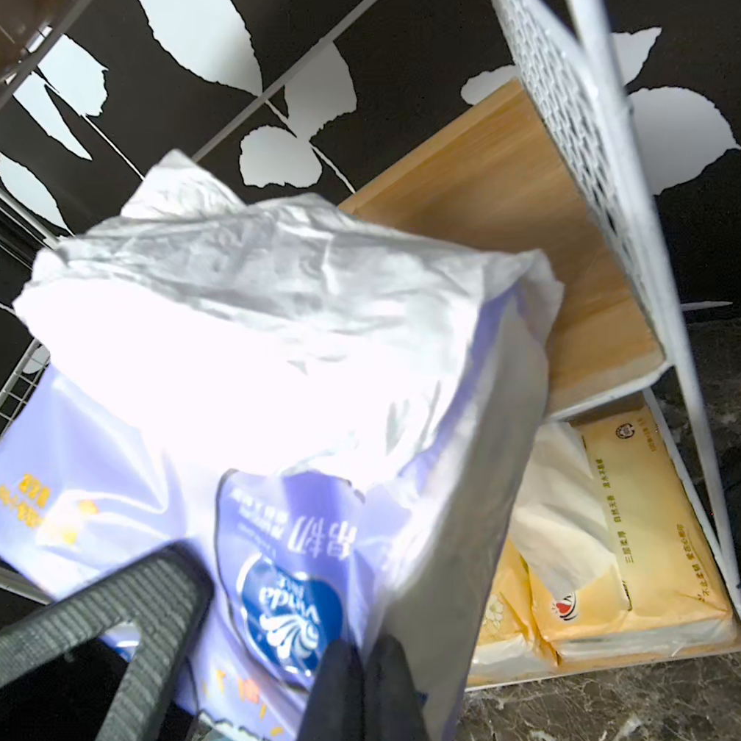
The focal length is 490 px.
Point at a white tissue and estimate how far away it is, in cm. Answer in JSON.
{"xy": [267, 330], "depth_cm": 10.3}
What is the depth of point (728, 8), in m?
0.26
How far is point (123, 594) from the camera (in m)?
0.11
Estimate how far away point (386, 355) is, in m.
0.10
